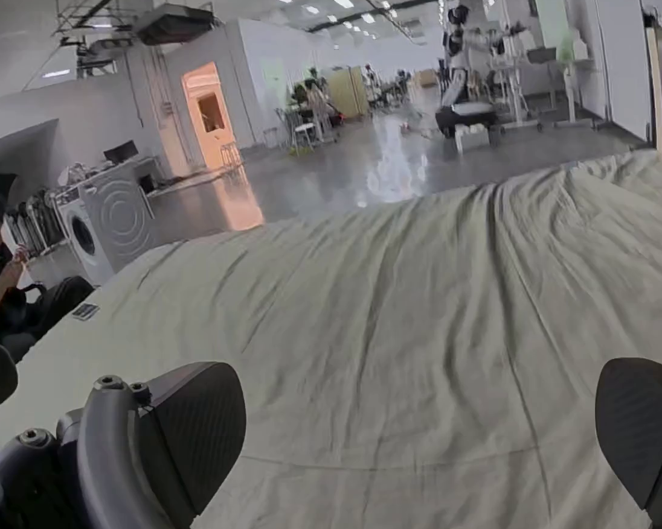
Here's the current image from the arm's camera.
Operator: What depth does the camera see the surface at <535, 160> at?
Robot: The surface at <535, 160> sits 2.24 m from the camera.
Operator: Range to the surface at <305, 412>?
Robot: The surface at <305, 412> is at a depth of 0.43 m.
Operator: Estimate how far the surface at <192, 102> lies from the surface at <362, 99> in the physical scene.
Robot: The segment joining the surface at <362, 99> and the surface at <192, 102> has a length of 3.79 m.
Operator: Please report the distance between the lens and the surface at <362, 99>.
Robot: The distance between the camera and the surface at <362, 99> comes out to 6.50 m.
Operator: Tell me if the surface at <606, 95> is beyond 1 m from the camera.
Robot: Yep.
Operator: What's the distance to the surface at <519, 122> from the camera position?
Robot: As far as I can tell, the surface at <519, 122> is 3.09 m from the camera.
